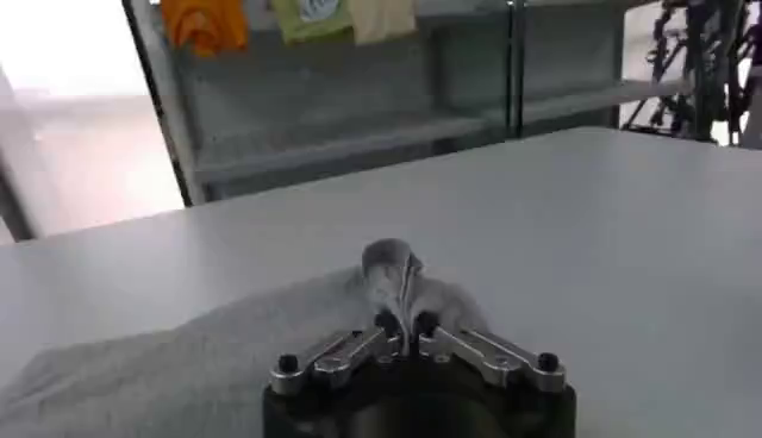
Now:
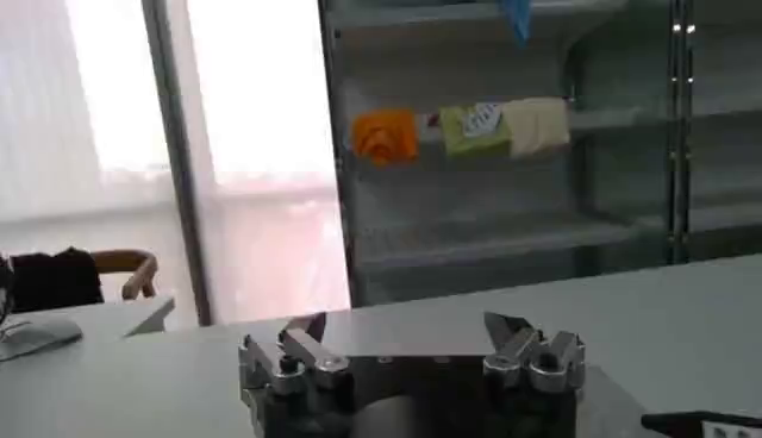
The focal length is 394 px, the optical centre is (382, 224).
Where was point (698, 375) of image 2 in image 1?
[458, 237]
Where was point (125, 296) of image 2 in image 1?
out of view
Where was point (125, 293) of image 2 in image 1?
out of view
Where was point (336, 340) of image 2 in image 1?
[106, 251]
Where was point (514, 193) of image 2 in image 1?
[374, 91]
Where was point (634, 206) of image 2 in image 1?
[480, 99]
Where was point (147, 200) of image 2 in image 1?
out of view
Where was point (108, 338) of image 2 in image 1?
out of view
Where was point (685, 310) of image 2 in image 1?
[477, 183]
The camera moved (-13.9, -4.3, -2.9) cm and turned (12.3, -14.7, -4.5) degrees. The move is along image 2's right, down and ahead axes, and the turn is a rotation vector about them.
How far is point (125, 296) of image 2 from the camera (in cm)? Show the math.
In image 1: out of view, so can't triangulate
Depth ~ 119.7 cm
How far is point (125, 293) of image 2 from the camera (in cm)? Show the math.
In image 1: out of view, so can't triangulate
Depth ~ 120.3 cm
